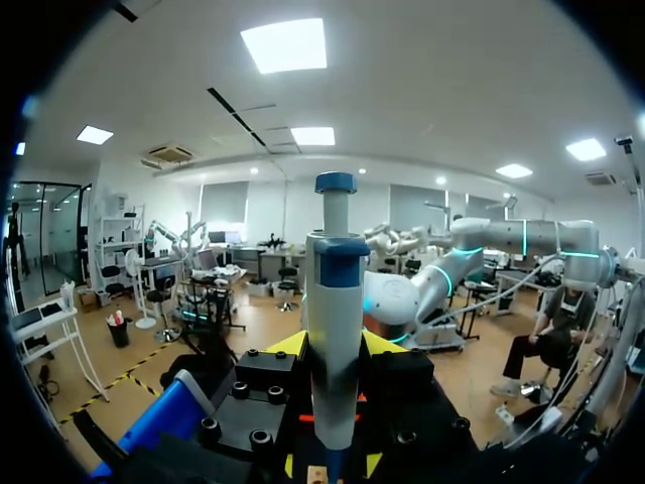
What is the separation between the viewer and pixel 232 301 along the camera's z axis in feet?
9.85

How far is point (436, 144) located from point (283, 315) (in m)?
3.43

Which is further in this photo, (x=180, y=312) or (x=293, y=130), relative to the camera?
(x=293, y=130)

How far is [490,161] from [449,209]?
1.84 metres

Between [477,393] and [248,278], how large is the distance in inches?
192.92

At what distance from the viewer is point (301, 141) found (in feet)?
9.68

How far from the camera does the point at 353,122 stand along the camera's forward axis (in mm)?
2380

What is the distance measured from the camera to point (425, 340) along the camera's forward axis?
1.96 meters

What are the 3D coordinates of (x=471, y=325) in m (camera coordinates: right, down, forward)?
(1.686, 0.884, 2.102)

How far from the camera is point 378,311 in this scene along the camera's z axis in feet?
1.11

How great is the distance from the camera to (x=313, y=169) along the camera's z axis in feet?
14.33

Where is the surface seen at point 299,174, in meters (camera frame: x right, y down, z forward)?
(-0.772, -1.832, 4.790)

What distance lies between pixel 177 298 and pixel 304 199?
11.884ft

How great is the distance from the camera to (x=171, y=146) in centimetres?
248.4

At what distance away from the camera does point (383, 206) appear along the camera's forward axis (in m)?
5.14

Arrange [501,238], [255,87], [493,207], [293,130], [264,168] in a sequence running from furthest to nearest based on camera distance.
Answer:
[493,207] > [264,168] > [293,130] > [255,87] > [501,238]

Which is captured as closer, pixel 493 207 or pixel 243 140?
pixel 243 140
